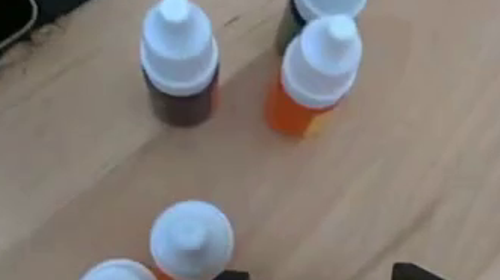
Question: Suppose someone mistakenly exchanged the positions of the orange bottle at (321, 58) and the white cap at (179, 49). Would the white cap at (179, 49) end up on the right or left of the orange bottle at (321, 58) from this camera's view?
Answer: right

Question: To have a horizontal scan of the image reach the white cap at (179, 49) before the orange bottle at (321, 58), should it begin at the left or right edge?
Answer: left

